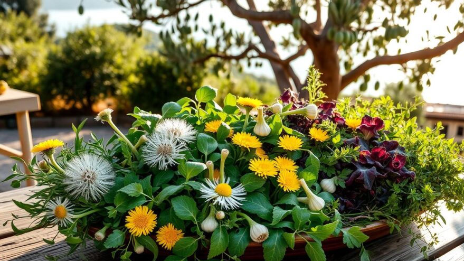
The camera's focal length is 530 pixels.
Give the range difference of the wooden stool leg near column 25, row 138 relative to the surface at column 425, row 149. In cm, please. about 147cm
Let me check the distance from the wooden stool leg near column 25, row 138 to the surface at column 252, row 193. In cm, please. about 213cm
Tell me whether the surface at column 252, row 193 is closer to the camera than the surface at column 182, row 7. Write 1 for yes and 0 for no. 1
